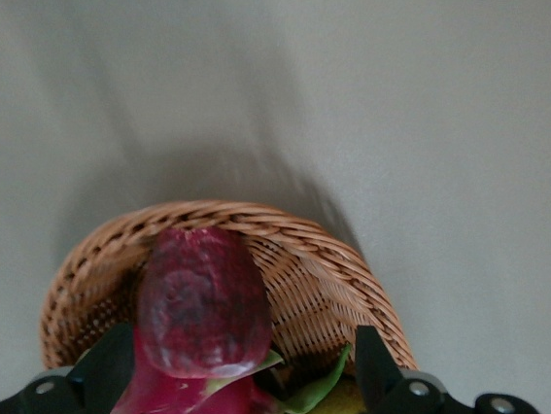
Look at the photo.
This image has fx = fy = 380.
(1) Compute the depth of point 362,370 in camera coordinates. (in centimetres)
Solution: The camera is 13.8cm from point 362,370.
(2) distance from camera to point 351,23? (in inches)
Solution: The depth is 9.3in.
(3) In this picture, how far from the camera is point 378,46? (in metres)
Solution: 0.240m.
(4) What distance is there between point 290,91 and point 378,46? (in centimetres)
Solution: It comes to 6.3cm.
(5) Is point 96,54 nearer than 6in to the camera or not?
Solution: no
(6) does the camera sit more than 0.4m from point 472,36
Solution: no
